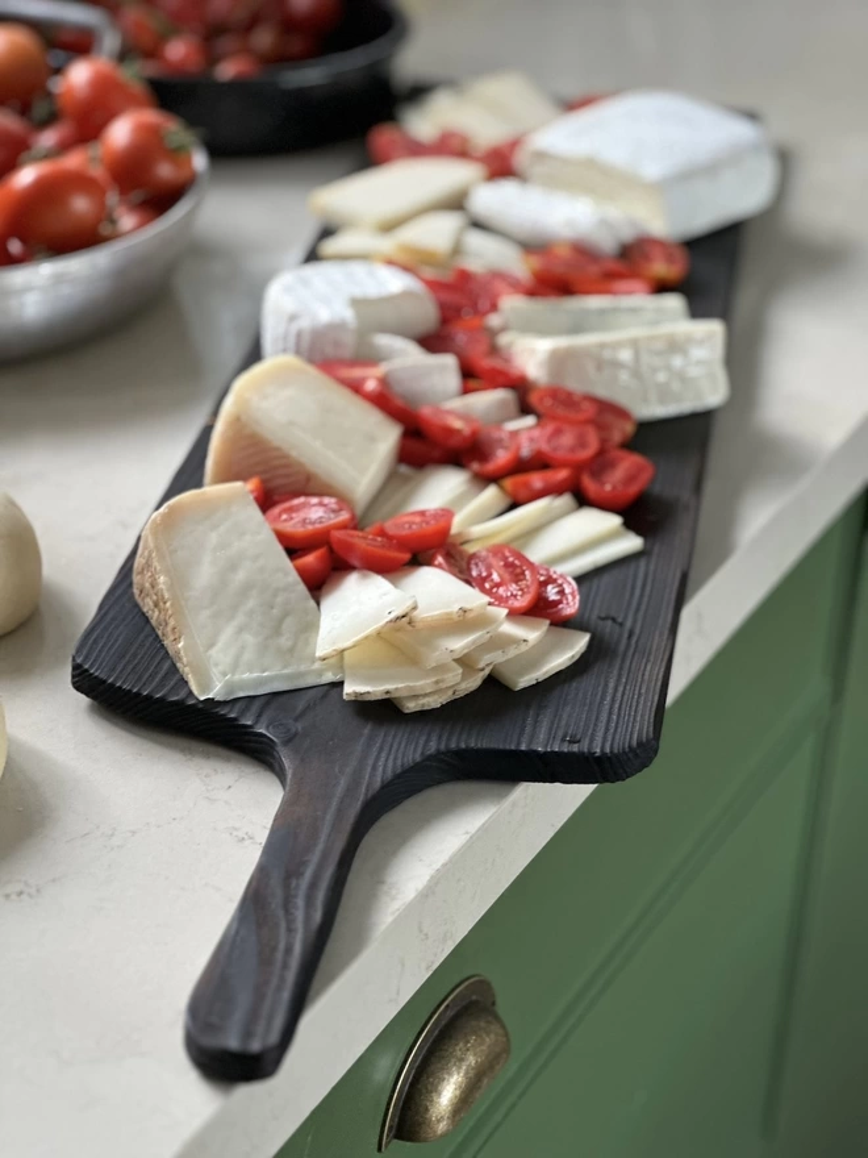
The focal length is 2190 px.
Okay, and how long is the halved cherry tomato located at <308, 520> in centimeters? 3.5 cm.
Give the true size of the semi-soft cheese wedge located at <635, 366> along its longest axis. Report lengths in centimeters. Approximately 10.6 cm.
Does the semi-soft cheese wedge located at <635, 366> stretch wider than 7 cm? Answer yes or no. no
